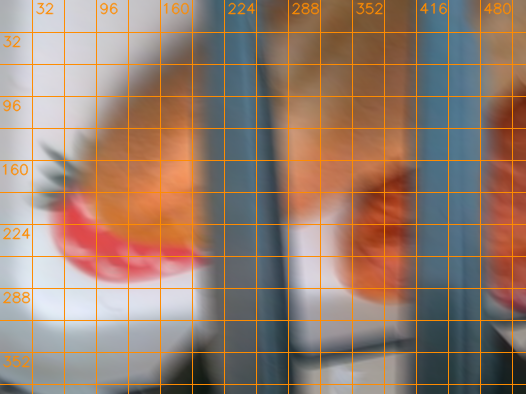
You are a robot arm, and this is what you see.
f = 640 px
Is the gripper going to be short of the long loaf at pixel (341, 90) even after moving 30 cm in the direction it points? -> no
